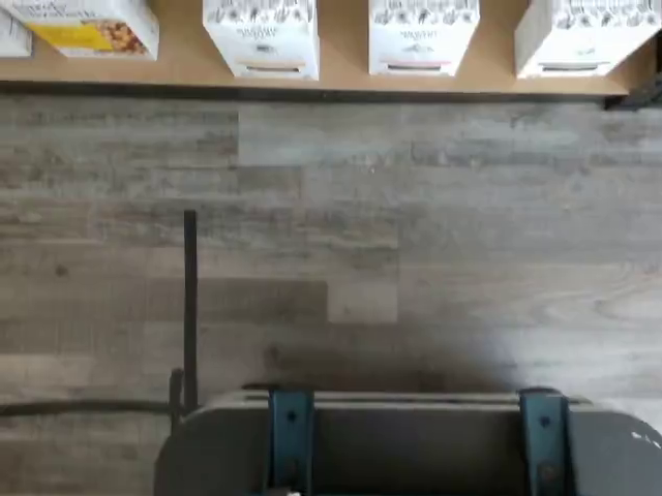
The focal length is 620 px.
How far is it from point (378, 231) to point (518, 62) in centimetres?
30.4

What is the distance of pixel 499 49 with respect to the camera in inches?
34.27

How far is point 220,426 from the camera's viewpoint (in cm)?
60.6

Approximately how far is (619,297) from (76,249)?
813mm

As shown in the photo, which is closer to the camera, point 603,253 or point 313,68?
point 313,68

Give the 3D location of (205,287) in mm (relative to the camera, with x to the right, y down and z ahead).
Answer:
(-203, 43, 943)

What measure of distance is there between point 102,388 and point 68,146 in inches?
14.61

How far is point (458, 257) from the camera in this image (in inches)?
36.56

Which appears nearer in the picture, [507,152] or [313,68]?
[313,68]

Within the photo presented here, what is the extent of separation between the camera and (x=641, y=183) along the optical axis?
0.927 meters

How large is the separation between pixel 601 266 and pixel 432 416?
0.459 metres

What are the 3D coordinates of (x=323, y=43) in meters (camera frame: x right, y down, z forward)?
(-0.023, -0.303, 0.880)

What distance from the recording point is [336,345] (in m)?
0.930

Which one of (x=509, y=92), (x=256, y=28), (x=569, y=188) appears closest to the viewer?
(x=256, y=28)

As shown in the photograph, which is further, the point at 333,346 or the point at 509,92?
the point at 333,346

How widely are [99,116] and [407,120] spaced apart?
0.469m

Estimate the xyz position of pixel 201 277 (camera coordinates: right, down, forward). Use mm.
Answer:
(-210, 27, 944)

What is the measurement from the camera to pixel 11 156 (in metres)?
0.964

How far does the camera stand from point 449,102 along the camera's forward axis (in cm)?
93.9

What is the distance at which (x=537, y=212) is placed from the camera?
0.928m

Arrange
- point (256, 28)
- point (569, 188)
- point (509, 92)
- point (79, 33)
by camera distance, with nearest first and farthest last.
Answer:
point (256, 28)
point (79, 33)
point (509, 92)
point (569, 188)

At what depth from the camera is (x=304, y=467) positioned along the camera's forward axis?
57.6 cm

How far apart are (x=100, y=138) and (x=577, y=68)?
2.275 ft
